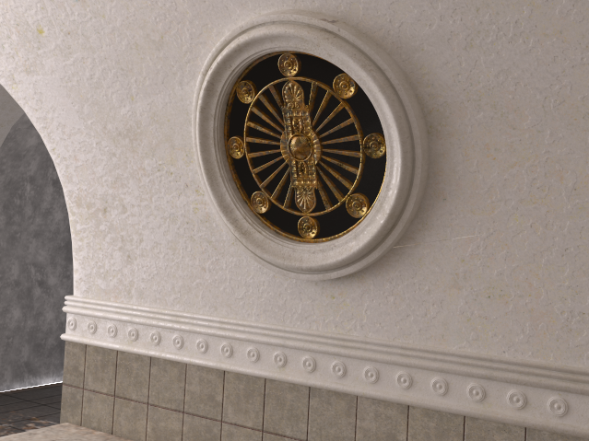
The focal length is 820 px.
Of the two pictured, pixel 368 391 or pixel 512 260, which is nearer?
pixel 512 260

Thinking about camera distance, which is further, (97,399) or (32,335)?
(32,335)

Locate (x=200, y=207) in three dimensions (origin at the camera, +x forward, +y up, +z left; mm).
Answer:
(4179, 67, 483)

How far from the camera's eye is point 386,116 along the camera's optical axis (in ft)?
11.2

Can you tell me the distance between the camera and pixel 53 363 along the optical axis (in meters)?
8.15

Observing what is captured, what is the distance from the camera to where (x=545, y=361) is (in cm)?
330

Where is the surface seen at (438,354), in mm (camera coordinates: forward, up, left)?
(3533, -568, -607)

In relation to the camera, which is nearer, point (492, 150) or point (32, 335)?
point (492, 150)

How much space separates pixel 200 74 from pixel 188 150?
458mm

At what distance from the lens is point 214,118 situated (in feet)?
12.8

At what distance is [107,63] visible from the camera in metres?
4.22

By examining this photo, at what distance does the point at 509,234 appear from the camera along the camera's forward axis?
3334 mm

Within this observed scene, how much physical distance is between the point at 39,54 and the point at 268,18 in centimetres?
161

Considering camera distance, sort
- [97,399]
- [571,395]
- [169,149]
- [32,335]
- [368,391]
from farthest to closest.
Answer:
[32,335] > [97,399] > [169,149] > [368,391] > [571,395]

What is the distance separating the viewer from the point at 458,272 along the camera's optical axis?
11.4 ft

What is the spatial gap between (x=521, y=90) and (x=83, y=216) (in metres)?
2.61

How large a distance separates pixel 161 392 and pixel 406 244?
1.63 m

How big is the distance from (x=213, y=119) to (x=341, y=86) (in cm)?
71

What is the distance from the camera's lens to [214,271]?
417cm

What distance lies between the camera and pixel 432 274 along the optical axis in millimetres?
3538

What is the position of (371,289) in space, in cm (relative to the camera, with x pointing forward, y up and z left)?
(370, -31, -34)

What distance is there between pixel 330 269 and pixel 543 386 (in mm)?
1012

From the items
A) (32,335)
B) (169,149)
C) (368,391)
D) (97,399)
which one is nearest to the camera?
(368,391)
